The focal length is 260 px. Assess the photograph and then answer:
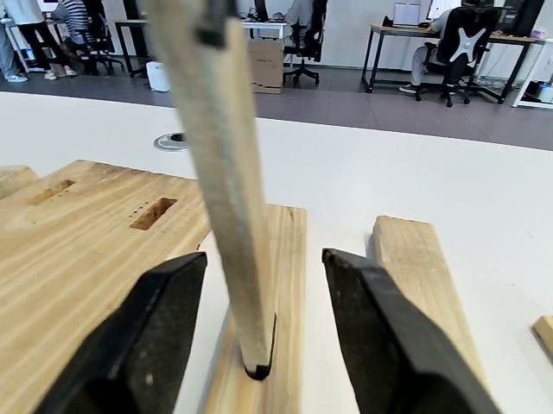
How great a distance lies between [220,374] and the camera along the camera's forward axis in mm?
108

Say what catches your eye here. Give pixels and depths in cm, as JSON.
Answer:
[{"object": "board", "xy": [78, 233], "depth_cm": 16.1}]

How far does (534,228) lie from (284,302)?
0.713 feet

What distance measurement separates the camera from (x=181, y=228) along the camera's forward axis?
0.552 feet

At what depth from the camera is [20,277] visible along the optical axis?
135mm

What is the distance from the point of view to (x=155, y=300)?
0.205 ft

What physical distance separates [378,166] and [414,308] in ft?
0.83

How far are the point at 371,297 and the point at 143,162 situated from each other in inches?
11.07

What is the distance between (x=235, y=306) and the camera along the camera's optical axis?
7.8 cm

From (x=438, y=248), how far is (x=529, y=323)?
0.06 metres

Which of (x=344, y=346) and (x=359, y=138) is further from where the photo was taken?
(x=359, y=138)

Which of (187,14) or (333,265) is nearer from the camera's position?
(187,14)

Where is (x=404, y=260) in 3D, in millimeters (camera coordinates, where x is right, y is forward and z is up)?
(81, 159, -18)

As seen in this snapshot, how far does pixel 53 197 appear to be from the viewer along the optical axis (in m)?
0.19

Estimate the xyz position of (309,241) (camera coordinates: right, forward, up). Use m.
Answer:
(0.029, 0.194, -0.008)

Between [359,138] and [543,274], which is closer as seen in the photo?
[543,274]

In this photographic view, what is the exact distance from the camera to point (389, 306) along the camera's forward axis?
0.194 ft

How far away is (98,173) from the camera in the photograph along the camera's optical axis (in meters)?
0.21
